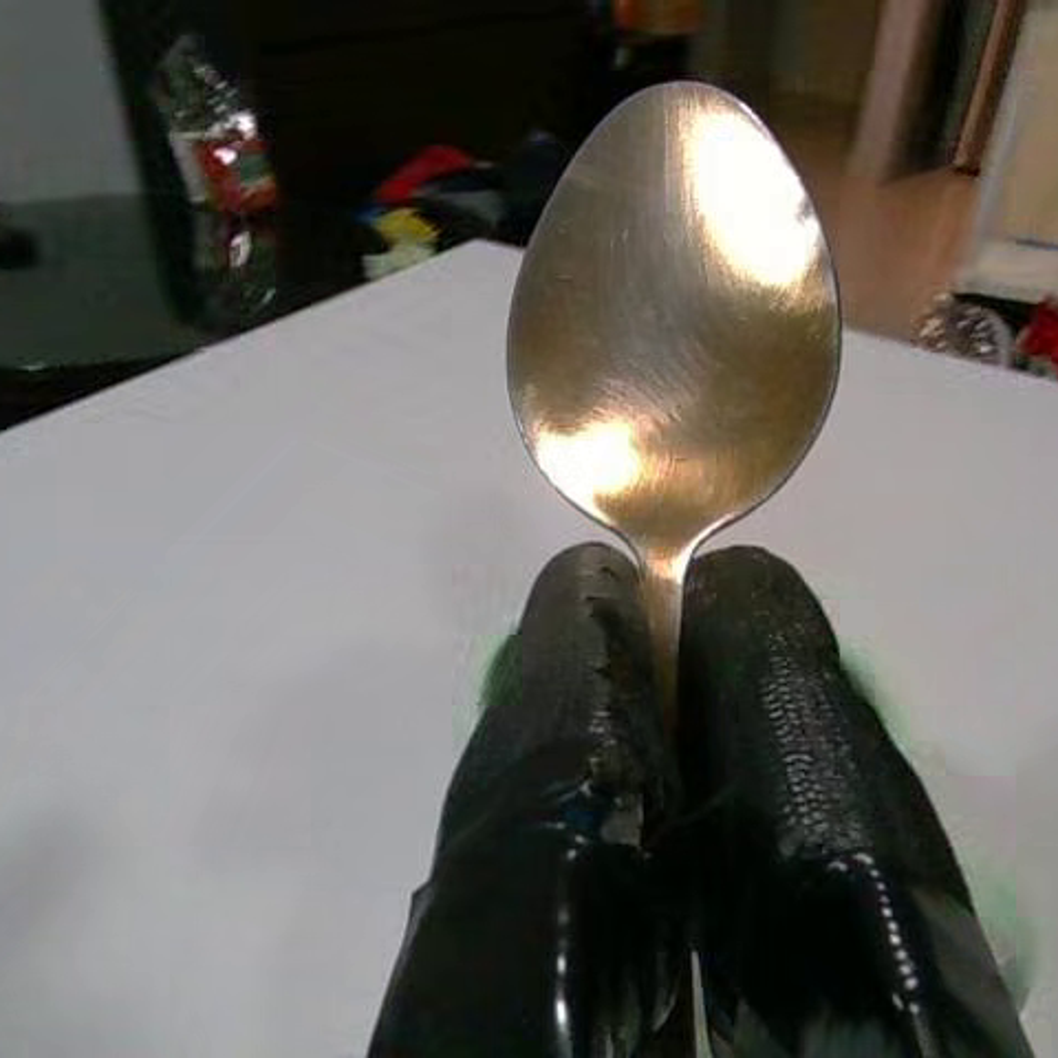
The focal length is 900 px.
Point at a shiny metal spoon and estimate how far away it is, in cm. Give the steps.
Position in the image: (673, 314)
Edges: (509, 317), (800, 460)
Apparent size = √((800 − 509)² + (460 − 317)²) = 324 px
True size ≈ 4.2 cm
Depth = focal length × true size ÷ apparent size = 900 × 4.2 ÷ 324 = 11.7 cm
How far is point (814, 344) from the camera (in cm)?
10.9
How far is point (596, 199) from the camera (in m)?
0.114
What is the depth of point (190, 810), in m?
0.243
